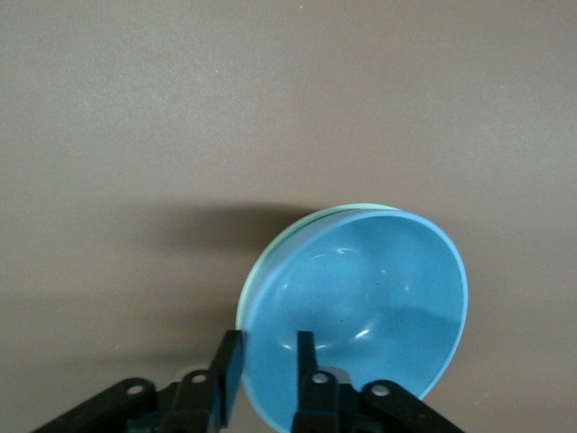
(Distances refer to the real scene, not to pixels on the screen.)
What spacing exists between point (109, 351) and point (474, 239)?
0.27m

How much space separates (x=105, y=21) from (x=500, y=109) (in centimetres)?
26.4

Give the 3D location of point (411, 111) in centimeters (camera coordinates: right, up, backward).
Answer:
(8.2, 7.5, -23.9)

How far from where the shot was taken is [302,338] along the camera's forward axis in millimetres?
153

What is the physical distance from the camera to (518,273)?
0.28 metres

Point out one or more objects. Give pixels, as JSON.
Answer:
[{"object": "green bowl", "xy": [253, 277]}]

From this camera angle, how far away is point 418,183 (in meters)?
0.25

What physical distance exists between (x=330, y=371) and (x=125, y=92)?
189 millimetres

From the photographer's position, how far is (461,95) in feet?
0.80

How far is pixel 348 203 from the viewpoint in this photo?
0.24 m

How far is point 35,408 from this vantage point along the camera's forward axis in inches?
9.03

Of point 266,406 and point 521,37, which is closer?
point 266,406

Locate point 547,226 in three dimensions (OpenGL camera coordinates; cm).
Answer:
(20.3, -0.5, -27.5)

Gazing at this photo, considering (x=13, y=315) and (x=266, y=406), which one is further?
(x=13, y=315)

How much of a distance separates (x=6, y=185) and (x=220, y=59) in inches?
5.76

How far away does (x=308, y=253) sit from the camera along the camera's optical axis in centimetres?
22.2

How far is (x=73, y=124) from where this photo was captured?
0.20 meters

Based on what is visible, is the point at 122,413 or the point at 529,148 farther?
the point at 529,148
